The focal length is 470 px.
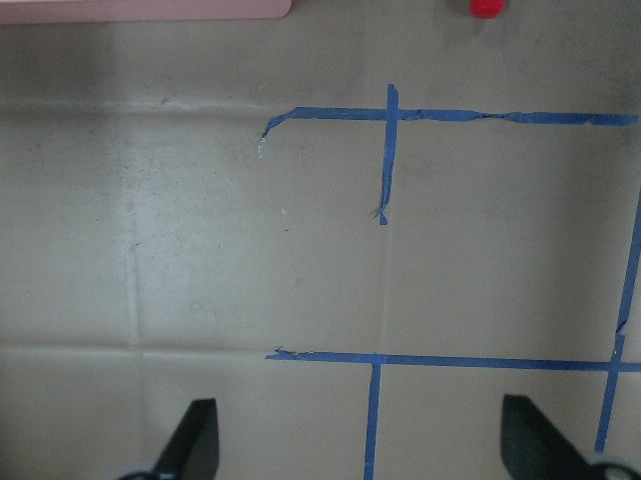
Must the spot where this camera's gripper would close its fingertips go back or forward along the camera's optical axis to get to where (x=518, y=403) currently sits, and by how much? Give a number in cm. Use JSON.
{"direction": "back", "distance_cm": 2.3}

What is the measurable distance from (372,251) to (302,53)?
0.19 metres

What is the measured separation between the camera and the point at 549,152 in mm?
425

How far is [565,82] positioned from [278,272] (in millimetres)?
313

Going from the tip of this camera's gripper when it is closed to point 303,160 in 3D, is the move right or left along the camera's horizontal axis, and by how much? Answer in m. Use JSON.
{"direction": "left", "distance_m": 0.029}

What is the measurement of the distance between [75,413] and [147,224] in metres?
0.23

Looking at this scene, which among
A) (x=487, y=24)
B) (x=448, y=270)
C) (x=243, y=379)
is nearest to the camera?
(x=487, y=24)

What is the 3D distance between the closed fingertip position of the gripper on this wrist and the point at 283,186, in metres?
0.30

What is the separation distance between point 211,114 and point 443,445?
40.9cm

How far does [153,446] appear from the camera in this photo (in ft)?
1.65

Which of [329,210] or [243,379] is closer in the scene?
[329,210]

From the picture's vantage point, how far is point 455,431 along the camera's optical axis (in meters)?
0.49

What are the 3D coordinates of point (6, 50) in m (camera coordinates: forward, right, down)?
(0.418, -0.286, -0.172)

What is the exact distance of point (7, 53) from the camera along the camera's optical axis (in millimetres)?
418

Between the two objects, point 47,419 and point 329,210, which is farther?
point 47,419

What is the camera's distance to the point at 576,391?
0.47 m

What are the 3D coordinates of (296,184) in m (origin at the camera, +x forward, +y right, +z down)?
(0.437, -0.024, -0.052)

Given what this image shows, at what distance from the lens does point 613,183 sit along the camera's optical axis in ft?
1.41

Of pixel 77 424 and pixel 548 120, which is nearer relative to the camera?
pixel 548 120

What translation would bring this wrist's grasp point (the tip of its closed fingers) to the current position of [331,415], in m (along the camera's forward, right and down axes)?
(0.328, -0.003, 0.127)

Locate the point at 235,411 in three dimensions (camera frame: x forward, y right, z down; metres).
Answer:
(0.490, -0.091, 0.181)

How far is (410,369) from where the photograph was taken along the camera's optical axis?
0.47 meters

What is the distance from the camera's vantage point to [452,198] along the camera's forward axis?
436 mm

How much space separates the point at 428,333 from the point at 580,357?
0.511 ft

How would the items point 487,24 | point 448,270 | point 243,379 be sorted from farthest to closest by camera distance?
point 243,379, point 448,270, point 487,24

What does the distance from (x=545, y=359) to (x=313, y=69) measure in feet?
1.19

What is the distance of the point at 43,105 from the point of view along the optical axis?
1.402 ft
